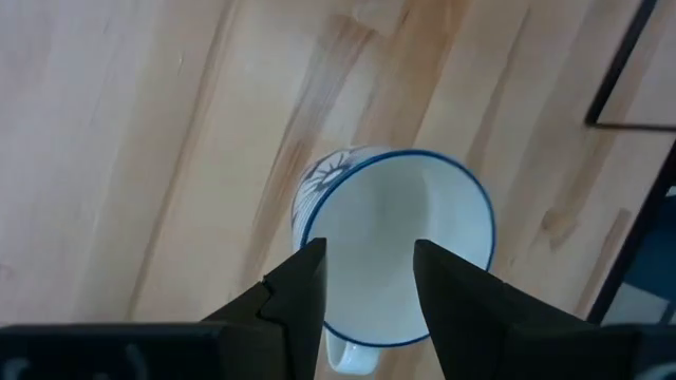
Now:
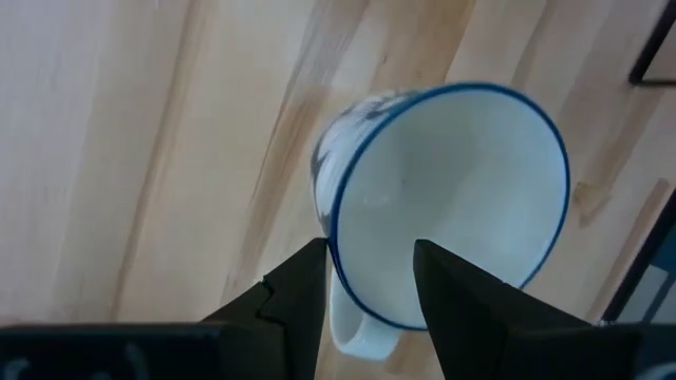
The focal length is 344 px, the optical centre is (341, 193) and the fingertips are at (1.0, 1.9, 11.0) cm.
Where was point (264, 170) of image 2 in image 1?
[265, 195]
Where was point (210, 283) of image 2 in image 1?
[214, 295]
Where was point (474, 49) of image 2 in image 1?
[447, 97]
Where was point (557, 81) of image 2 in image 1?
[521, 124]
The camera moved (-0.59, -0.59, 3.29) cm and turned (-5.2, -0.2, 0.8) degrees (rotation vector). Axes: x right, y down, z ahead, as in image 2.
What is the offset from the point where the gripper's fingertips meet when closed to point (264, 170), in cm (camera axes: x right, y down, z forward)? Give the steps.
Same point in image 1: (265, 195)
Lens distortion: small
Corrected for the turn = (265, 195) rotated by (5.2, 0.2, -0.8) degrees = (266, 165)
Parallax in y = 165 - 170 = -5 px, too small to triangulate
Estimated depth ~ 20.2 cm
Right of the camera = (x - centre x) * depth / focal length = (264 - 341) * 20.2 / 344 = -4.5 cm
Down from the camera = (y - centre y) * depth / focal length = (170 - 193) * 20.2 / 344 = -1.4 cm
Offset = (right, down, depth) - fingertips = (-4.5, -1.4, 20.2) - (1.0, 1.9, 11.0) = (-5.5, -3.3, 9.2) cm
If I closed now, would that point be between the fingertips? no
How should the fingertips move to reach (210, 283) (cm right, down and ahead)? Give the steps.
Same point in image 1: (214, 295)
Lens distortion: small
Corrected for the turn = (214, 295) rotated by (5.2, 0.2, -0.8) degrees = (219, 263)
Parallax in y = 263 - 283 = -20 px
Pixels from centre = 263 - 193 = 70 px
Depth = (focal length * move down - pixels from centre * move ahead) / parallax = (344 * (-0.59) - 70 * 3.29) / (-20) = (-202.96 - 230.3) / (-20) = -433.26 / (-20) = 21.7 cm
Right of the camera = (x - centre x) * depth / focal length = (210 - 341) * 21.7 / 344 = -8.3 cm
Down from the camera = (y - centre y) * depth / focal length = (283 - 193) * 21.7 / 344 = 5.7 cm
Offset = (right, down, depth) - fingertips = (-8.3, 5.7, 21.7) - (1.0, 1.9, 11.0) = (-9.3, 3.8, 10.7) cm
If I closed now, would that point be between the fingertips? no
